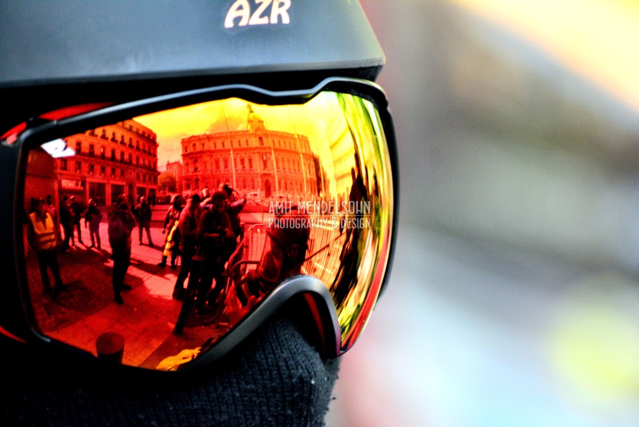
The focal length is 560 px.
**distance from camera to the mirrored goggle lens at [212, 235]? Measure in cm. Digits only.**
22.4

